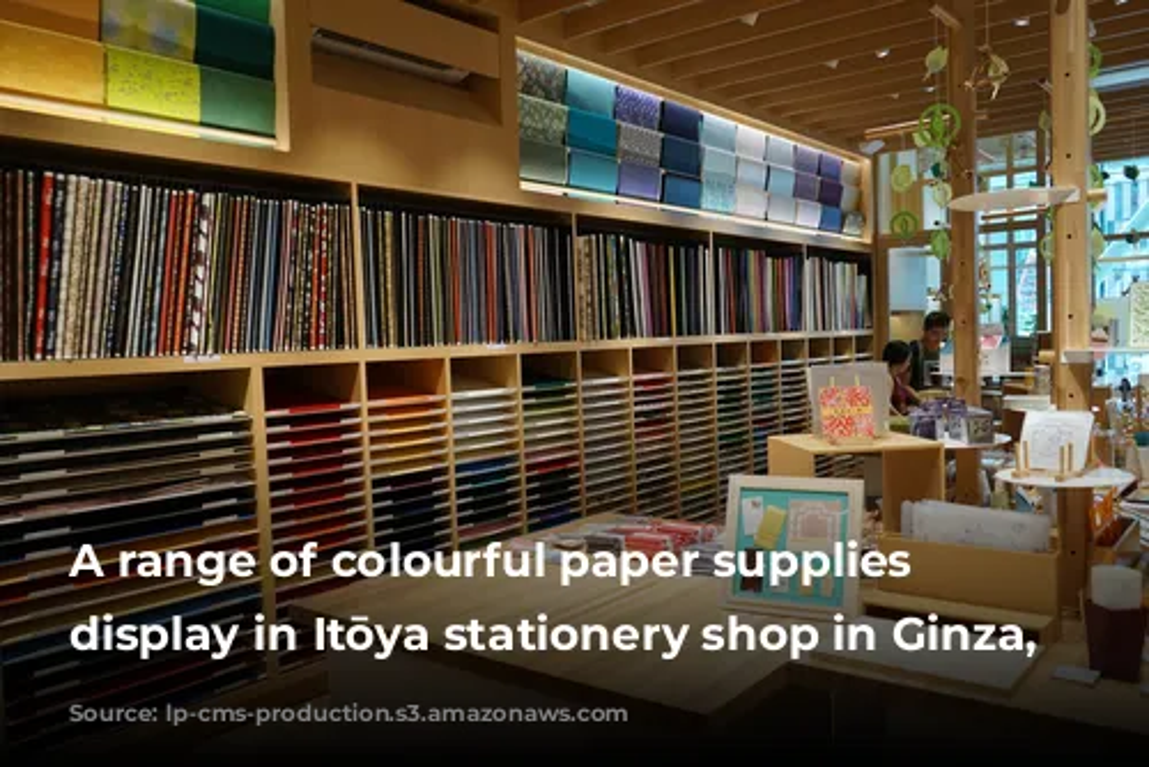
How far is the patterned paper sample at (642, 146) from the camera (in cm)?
441.4
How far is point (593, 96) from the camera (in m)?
4.195
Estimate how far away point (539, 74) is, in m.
3.961
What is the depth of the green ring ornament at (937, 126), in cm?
321.7
